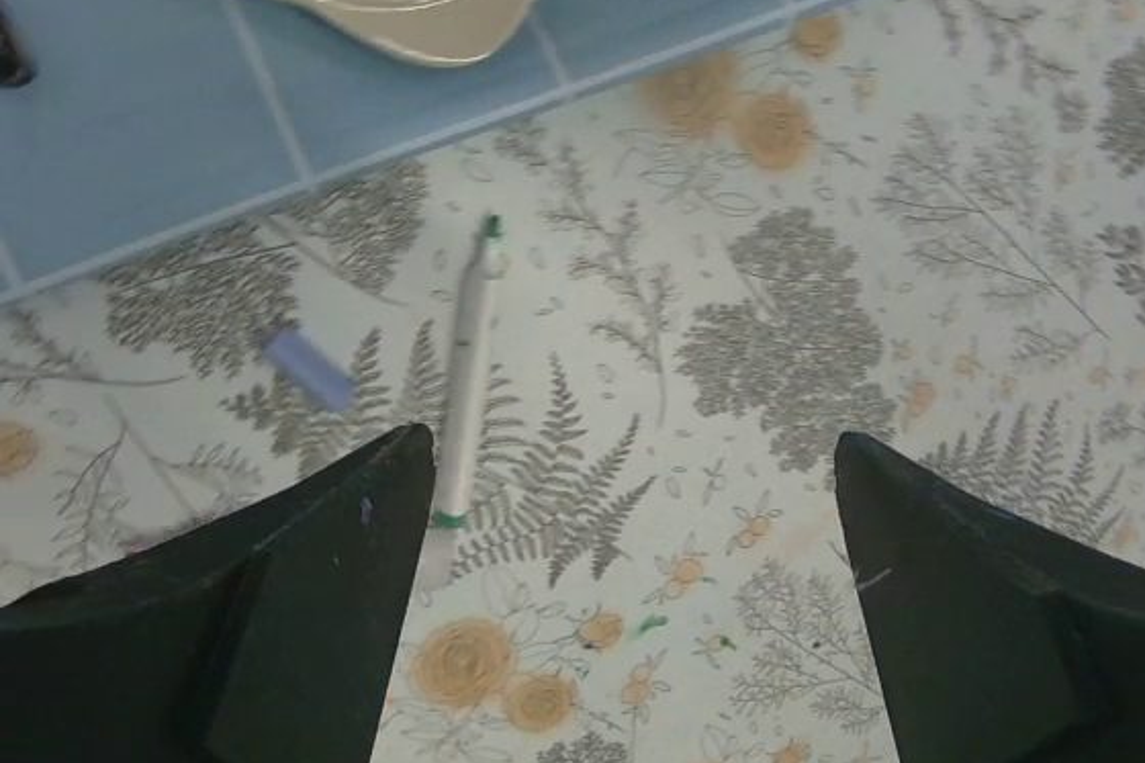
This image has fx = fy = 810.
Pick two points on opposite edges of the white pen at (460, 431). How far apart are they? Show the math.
True size: about 14.0 cm
Edge pixels: (439, 585), (490, 214)
Apparent size = sqrt((490 - 439)^2 + (585 - 214)^2) = 374 px
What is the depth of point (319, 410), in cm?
26.9
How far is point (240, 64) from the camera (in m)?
0.229
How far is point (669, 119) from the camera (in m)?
0.285
